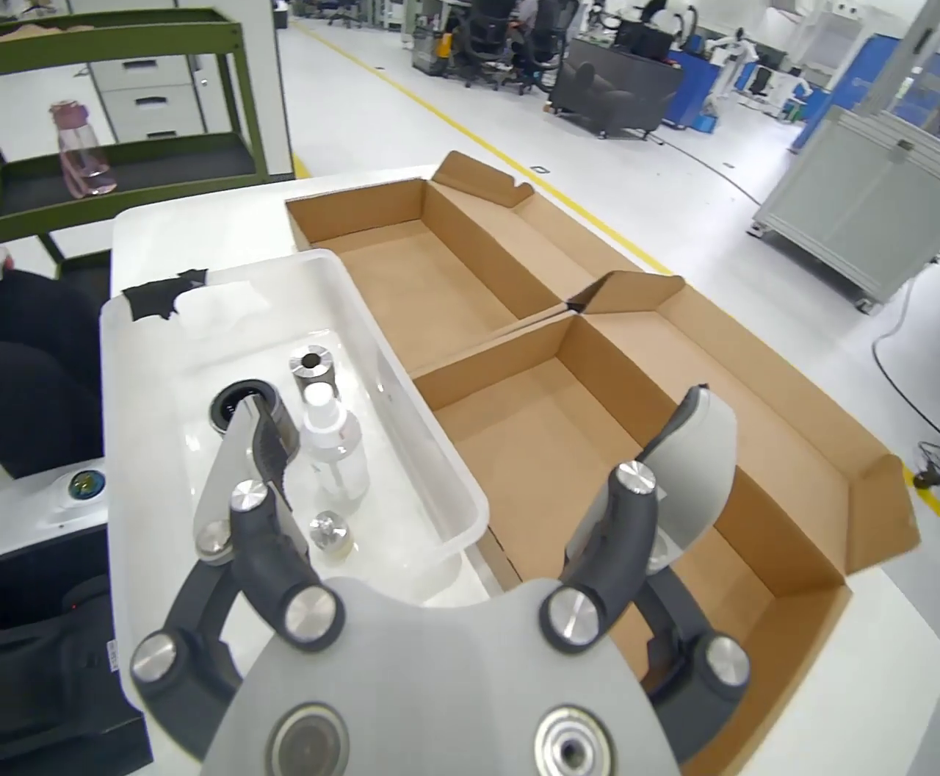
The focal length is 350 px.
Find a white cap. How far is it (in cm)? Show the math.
Location: (324, 411)
Edges: (320, 382), (325, 428)
Size in pixels = √((325 − 320)² + (428 − 382)²) = 46 px
True size ≈ 2.8 cm
Depth = focal length × true size / size in pixels = 350 × 2.8 / 46 = 21.3 cm
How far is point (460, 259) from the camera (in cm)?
51.9
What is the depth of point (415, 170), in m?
0.680
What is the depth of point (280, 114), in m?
1.576
